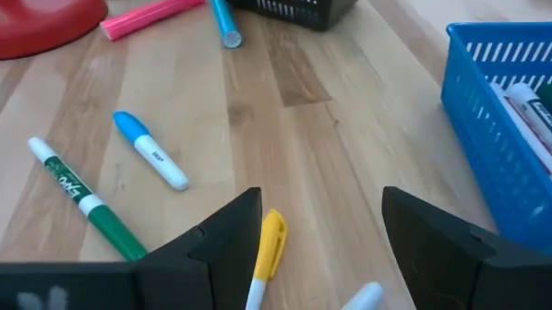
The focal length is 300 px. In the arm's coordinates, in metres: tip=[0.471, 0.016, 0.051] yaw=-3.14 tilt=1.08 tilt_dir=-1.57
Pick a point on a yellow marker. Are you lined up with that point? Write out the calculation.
Yellow marker: at (272, 239)
Spot straight below the gripper: (312, 262)
Offset right in the image ≈ -0.021 m
Offset up in the image ≈ 0.008 m
Image right, in the arm's axes = (cos(yaw), sin(yaw)) = (cos(-3.14), sin(-3.14)) = (-1.000, -0.002)
Image up, in the arm's axes = (-sin(yaw), cos(yaw)) = (0.002, -1.000)
Move = offset right × image right + offset up × image up = -0.021 × (-1.000, -0.002) + 0.008 × (0.002, -1.000) = (0.021, -0.008) m
Target = tip + move = (0.471, 0.016) + (0.021, -0.008) = (0.492, 0.008) m
Length of the move = √(0.021² + (-0.008)²) = 0.022 m
Lined up (within 0.02 m)? 0.022 ≥ 0.02, so no
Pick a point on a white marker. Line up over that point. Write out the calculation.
White marker: at (136, 131)
Spot straight below the gripper: (312, 262)
Offset right in the image ≈ -0.119 m
Offset up in the image ≈ 0.083 m
Image right, in the arm's axes = (cos(yaw), sin(yaw)) = (cos(-3.14), sin(-3.14)) = (-1.000, -0.002)
Image up, in the arm's axes = (-sin(yaw), cos(yaw)) = (0.002, -1.000)
Move = offset right × image right + offset up × image up = -0.119 × (-1.000, -0.002) + 0.083 × (0.002, -1.000) = (0.119, -0.083) m
Target = tip + move = (0.471, 0.016) + (0.119, -0.083) = (0.590, -0.067) m
Length of the move = √(0.119² + (-0.083)²) = 0.145 m
Lined up to begin with (within 0.02 m)? 0.145 ≥ 0.02, so no
